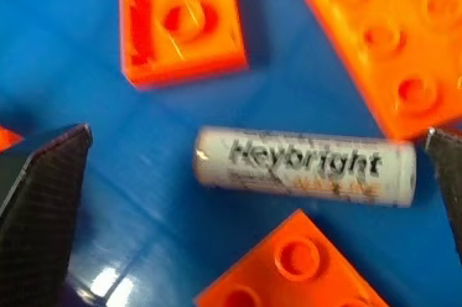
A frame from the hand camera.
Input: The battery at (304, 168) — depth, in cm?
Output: About 11 centimetres.
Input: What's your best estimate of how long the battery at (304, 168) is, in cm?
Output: About 5 centimetres.
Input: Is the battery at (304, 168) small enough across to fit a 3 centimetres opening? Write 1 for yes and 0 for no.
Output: 1
